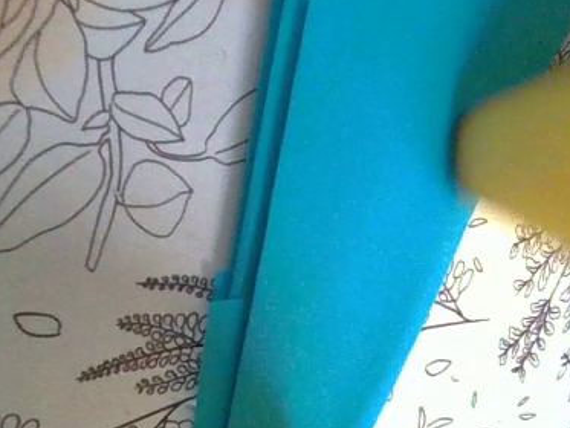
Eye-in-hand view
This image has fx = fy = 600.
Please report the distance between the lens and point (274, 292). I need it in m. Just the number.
0.084
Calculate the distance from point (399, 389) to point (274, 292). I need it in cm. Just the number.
3.5
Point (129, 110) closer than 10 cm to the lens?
Yes.
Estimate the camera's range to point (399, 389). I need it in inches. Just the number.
4.1
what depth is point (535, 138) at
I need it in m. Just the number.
0.084
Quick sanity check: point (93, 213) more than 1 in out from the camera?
Yes.
